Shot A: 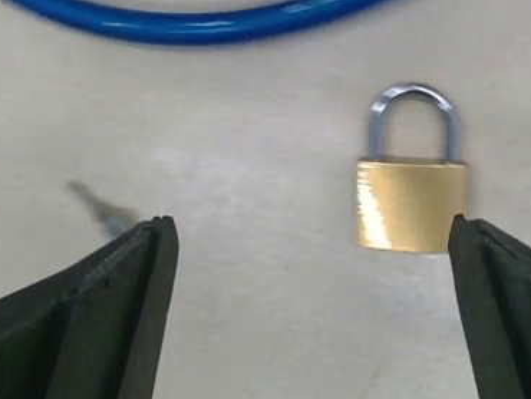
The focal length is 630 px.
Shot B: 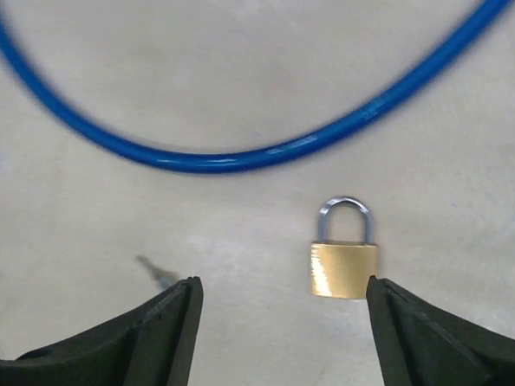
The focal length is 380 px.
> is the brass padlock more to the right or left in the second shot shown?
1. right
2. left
1.
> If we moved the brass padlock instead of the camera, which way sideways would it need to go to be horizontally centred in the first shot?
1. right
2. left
2.
